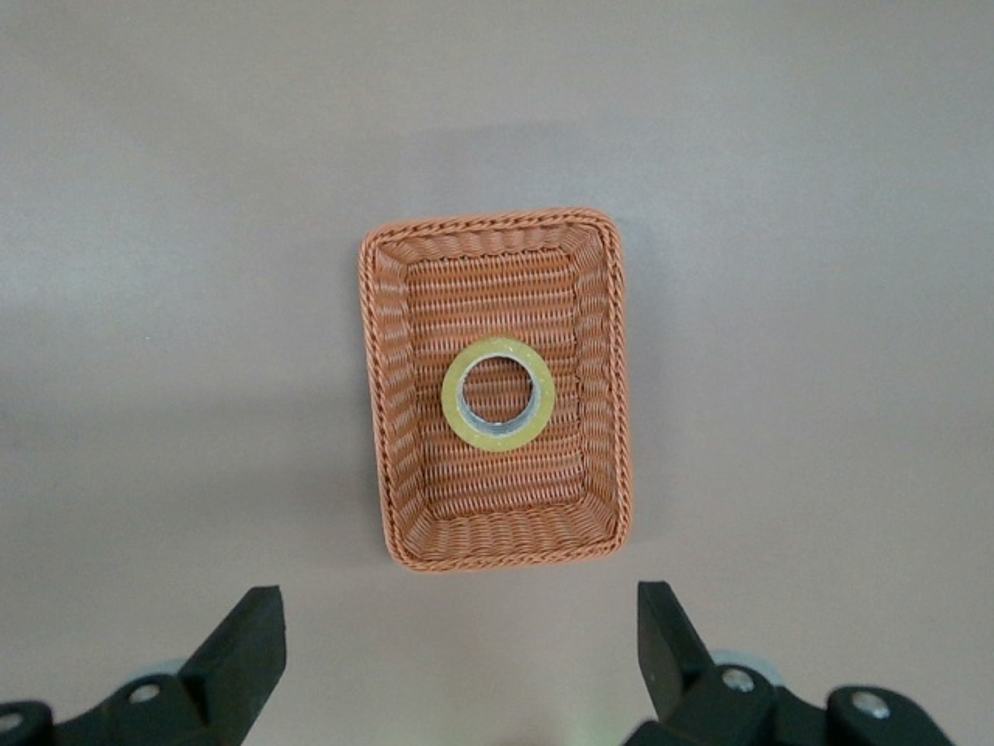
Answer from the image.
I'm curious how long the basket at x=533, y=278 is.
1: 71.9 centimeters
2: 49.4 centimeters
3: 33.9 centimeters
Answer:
3
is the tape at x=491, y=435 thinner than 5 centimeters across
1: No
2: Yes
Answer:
1
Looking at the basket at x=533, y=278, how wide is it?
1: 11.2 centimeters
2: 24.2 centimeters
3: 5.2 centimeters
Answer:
2
